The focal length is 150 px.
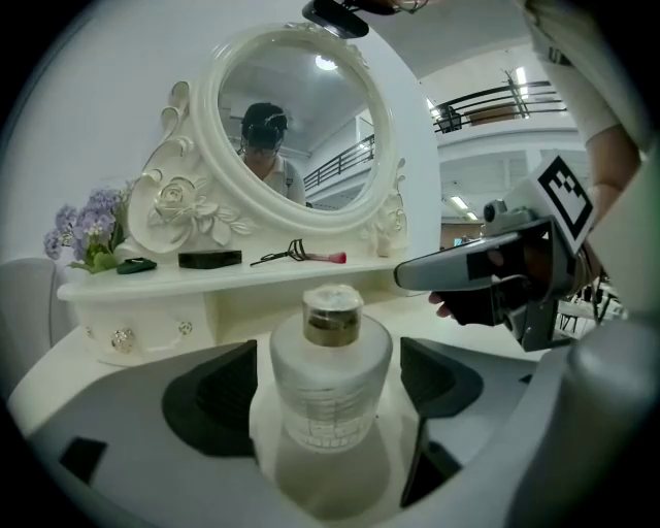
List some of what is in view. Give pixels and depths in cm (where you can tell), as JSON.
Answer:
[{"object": "oval mirror", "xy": [294, 125]}, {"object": "black box", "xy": [208, 259], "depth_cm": 15.1}, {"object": "container", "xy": [330, 376]}, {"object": "eyelash curler", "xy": [300, 253], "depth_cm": 25.0}]

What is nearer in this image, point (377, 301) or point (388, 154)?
point (377, 301)

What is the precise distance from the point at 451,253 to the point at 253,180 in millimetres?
273

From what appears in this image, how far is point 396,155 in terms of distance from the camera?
0.41 metres

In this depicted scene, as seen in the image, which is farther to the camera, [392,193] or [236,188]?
[392,193]

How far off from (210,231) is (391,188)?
45.7cm

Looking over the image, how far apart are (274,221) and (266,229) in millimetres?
20

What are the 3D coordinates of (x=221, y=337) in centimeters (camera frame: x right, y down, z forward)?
(-14.4, 9.7, 17.0)

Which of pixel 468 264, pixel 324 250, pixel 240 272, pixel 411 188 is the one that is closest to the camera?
pixel 468 264

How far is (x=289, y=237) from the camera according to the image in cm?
27.7

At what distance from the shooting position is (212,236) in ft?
0.68

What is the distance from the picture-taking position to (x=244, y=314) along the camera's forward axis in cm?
23.6

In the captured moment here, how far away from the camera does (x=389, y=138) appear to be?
0.40m

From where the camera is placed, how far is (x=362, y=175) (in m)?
3.32

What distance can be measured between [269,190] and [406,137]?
600mm

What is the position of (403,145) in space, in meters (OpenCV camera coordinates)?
(0.272, -0.441, 0.466)

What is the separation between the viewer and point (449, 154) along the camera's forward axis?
1755mm

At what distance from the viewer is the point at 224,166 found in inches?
7.41
